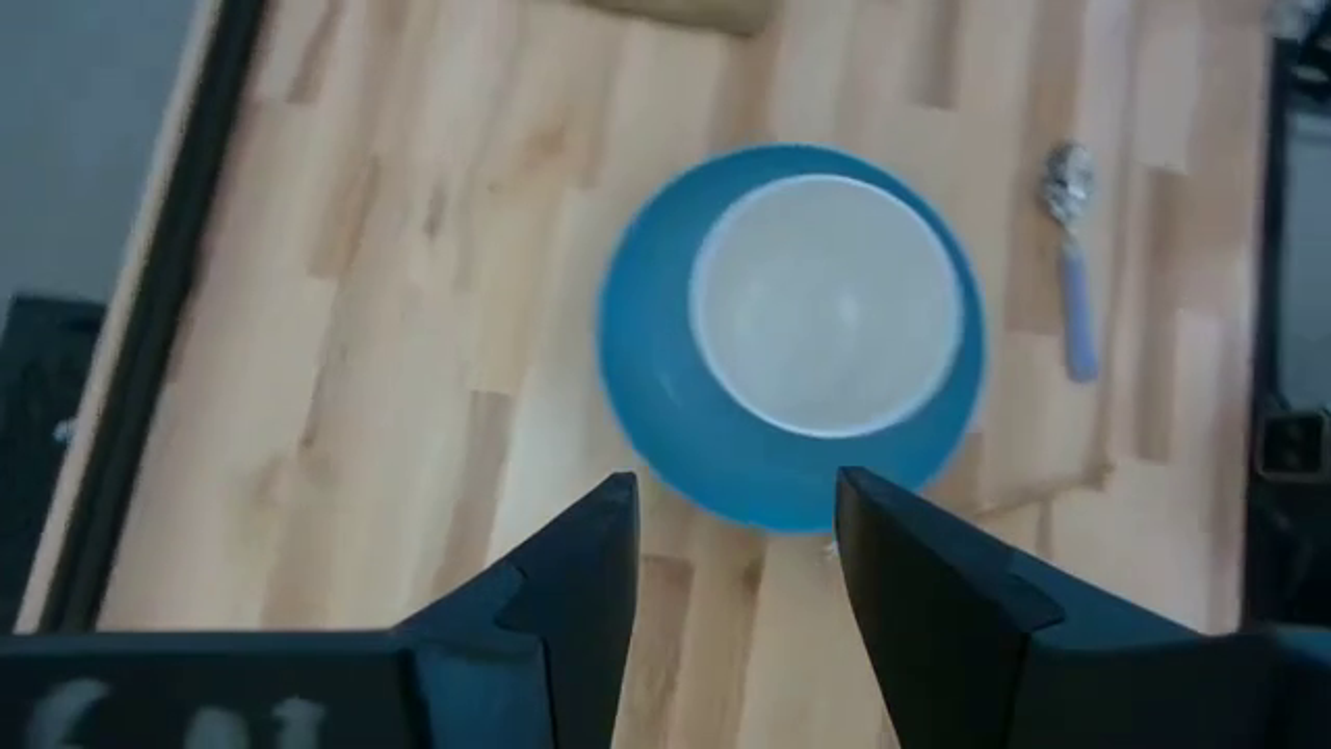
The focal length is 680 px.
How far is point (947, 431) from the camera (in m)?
0.420
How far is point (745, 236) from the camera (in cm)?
39.2
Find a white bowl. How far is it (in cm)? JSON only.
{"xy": [824, 288], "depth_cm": 42.2}
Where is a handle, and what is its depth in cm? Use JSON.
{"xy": [1078, 321], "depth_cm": 46.1}
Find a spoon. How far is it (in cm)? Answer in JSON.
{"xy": [1069, 167], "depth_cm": 46.2}
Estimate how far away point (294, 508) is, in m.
0.423
